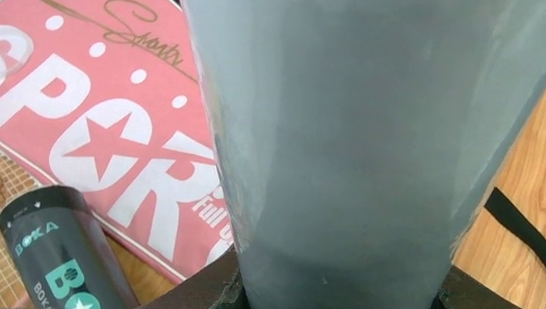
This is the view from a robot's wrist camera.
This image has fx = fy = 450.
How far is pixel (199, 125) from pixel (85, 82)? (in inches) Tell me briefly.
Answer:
Straight-line distance, pixel (199, 125) to pixel (85, 82): 6 in.
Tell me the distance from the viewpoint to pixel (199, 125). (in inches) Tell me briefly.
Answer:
The estimated depth of pixel (199, 125) from the camera is 18 in.
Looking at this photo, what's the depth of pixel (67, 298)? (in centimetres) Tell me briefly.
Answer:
The estimated depth of pixel (67, 298) from the camera is 34 cm.
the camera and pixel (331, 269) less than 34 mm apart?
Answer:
Nope.
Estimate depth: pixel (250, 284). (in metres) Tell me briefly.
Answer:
The estimated depth of pixel (250, 284) from the camera is 0.09 m.
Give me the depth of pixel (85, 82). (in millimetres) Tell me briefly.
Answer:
Along the camera's viewing axis, pixel (85, 82) is 512 mm out.
